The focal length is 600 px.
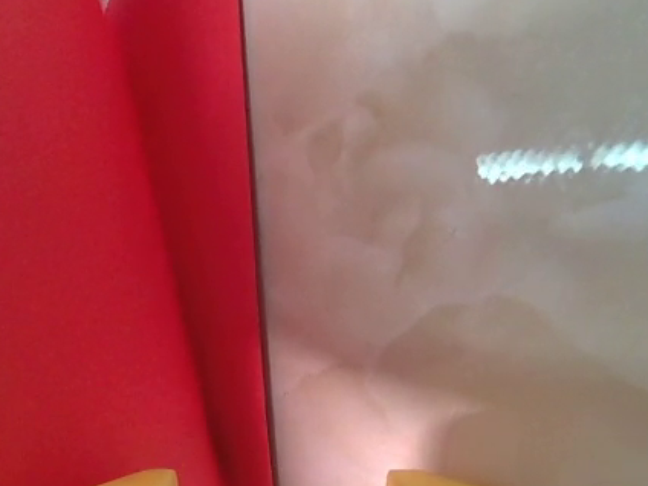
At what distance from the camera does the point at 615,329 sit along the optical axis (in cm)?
7.1

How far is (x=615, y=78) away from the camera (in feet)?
0.219

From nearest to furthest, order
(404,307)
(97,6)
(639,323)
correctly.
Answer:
1. (639,323)
2. (404,307)
3. (97,6)

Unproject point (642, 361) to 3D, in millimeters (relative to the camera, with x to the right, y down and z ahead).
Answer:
(36, 13, 69)

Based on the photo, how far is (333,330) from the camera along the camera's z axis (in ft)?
0.342

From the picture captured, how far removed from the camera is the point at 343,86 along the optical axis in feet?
0.307

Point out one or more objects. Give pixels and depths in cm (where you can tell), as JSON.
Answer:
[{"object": "red paper", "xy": [52, 278]}, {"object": "tabletop", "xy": [524, 278], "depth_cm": 7.8}]

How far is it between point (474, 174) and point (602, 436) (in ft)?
0.117

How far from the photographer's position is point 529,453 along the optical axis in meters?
0.081

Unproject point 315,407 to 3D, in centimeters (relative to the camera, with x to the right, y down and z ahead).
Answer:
(-0.2, 3.1, 11.1)

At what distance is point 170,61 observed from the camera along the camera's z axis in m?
0.116

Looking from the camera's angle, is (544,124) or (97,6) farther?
(97,6)

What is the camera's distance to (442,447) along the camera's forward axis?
91mm

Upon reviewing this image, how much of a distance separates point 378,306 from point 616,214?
0.126 ft

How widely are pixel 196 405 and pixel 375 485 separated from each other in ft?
0.134

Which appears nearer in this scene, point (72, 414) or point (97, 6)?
point (72, 414)

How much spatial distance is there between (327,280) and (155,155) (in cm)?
4.7

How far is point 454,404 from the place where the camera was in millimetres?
88
